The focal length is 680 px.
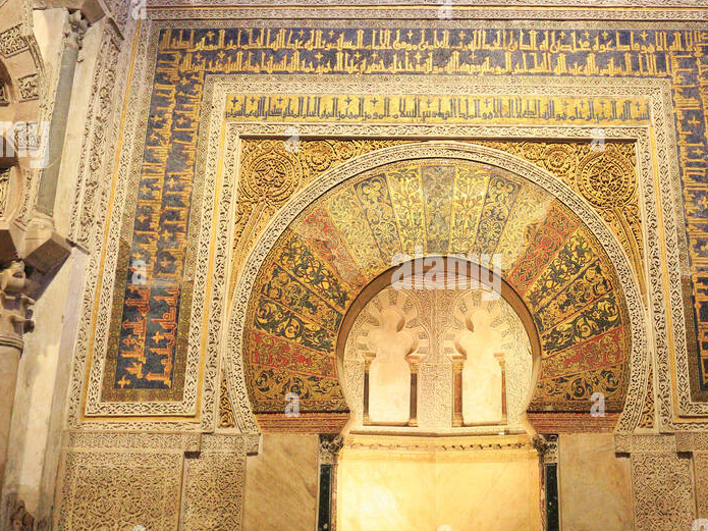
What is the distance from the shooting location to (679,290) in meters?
4.30

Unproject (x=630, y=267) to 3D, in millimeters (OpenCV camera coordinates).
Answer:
(1866, 12, 4393)

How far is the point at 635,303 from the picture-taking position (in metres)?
4.29

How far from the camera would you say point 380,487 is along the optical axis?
7.21 m

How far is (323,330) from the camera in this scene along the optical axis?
4.49 m

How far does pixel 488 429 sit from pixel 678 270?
3442 millimetres

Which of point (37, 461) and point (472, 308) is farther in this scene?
point (472, 308)

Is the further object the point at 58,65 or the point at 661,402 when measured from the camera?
the point at 58,65

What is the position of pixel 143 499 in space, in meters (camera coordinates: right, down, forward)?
(-1.27, 1.44, 4.26)

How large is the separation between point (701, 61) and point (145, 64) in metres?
4.09

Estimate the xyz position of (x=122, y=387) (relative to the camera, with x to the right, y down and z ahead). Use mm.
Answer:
(-1449, 794, 4529)

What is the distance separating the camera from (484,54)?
200 inches

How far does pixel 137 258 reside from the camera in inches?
190

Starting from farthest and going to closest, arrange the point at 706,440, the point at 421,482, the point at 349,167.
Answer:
the point at 421,482
the point at 349,167
the point at 706,440

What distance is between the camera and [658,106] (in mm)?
4774

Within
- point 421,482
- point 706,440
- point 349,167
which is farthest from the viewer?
point 421,482

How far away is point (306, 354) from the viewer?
176 inches

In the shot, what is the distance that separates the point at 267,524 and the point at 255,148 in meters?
2.57

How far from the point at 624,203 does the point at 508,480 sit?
142 inches

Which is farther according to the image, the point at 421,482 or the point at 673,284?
the point at 421,482

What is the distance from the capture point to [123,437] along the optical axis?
14.4ft

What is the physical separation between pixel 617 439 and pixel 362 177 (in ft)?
8.08

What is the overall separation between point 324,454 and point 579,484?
1.61 metres
